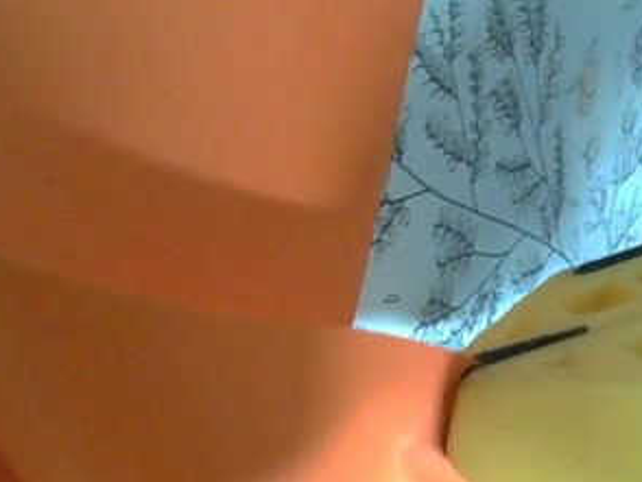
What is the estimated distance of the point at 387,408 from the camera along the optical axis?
0.118 meters

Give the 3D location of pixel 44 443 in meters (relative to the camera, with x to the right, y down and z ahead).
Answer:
(-0.030, 0.022, 0.096)

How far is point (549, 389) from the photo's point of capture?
10.7 cm

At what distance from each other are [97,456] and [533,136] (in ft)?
0.401

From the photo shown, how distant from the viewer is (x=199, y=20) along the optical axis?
0.105m

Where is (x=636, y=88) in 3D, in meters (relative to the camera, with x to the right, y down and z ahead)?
(0.091, -0.044, 0.237)

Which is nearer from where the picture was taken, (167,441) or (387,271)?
(167,441)

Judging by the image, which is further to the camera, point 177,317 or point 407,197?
point 407,197

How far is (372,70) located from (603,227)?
0.130 meters

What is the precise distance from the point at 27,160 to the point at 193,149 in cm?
2.2

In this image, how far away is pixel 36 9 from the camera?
0.088m

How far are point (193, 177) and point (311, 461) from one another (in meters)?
0.044

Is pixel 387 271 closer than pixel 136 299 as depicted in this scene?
No

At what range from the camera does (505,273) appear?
18.9cm

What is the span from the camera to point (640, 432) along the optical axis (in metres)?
0.100

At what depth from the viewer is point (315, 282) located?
132 millimetres

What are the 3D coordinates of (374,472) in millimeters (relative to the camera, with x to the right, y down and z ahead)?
(8, 34, 125)

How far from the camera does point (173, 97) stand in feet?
0.338

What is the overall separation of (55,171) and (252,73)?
3.1 centimetres

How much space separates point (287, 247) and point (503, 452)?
0.042 m

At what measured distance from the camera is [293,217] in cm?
12.5
